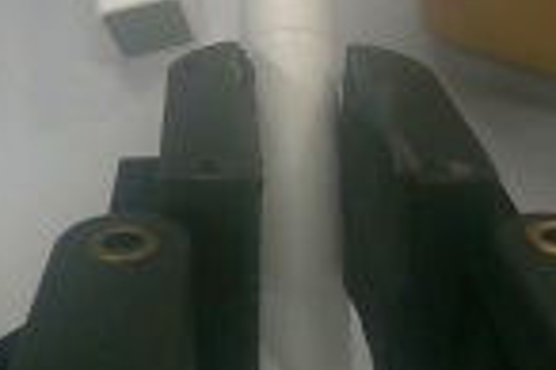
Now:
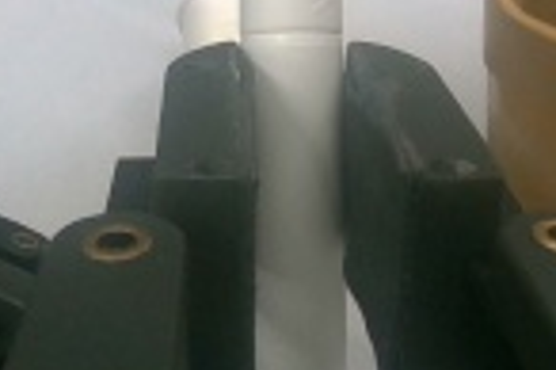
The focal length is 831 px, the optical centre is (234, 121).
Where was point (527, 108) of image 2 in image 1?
out of view
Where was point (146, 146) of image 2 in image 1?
out of view
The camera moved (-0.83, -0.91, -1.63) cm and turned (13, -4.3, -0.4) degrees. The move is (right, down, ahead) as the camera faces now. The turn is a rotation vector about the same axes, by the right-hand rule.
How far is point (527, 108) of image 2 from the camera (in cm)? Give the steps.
Match in image 1: out of view, so can't triangulate
Depth by eye ≈ 14.5 cm
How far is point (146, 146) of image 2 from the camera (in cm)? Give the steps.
Match in image 1: out of view, so can't triangulate
Depth by eye ≈ 24.6 cm
